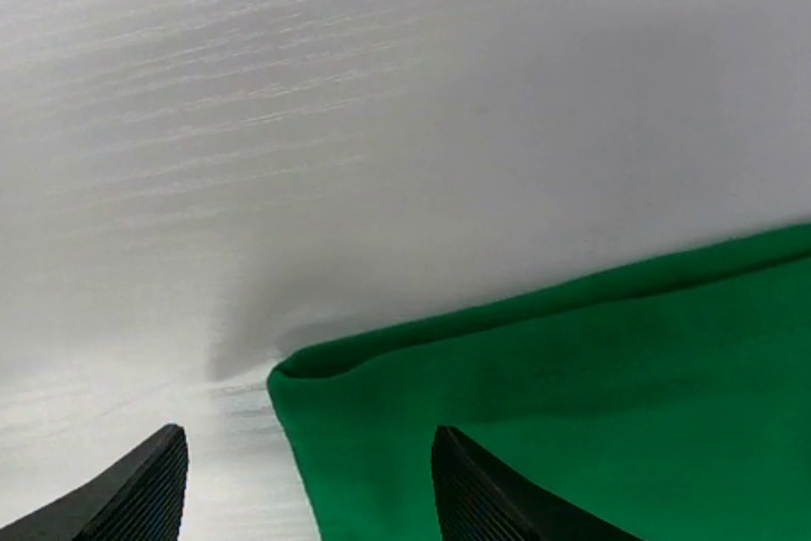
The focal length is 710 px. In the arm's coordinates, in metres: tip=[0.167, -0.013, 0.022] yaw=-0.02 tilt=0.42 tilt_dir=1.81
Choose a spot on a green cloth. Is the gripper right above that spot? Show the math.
Green cloth: at (700, 395)
Spot straight below the gripper: (314, 414)
Error right in the picture: about 0.082 m
Error up in the picture: about 0.013 m
Picture right, in the arm's axes = (cos(yaw), sin(yaw)) = (cos(-0.02), sin(-0.02)) = (1.000, -0.020)
Picture up, in the arm's axes = (-sin(yaw), cos(yaw)) = (0.020, 1.000)
Move = error right * picture right + error up * picture up = 0.082 * (1.000, -0.020) + 0.013 * (0.020, 1.000) = (0.082, 0.011) m
New position = tip + move = (0.167, -0.013) + (0.082, 0.011) = (0.249, -0.002) m
Length of the move = sqrt(0.082^2 + 0.011^2) = 0.083 m
Lined up (within 0.02 m)? 0.083 >= 0.02, so no
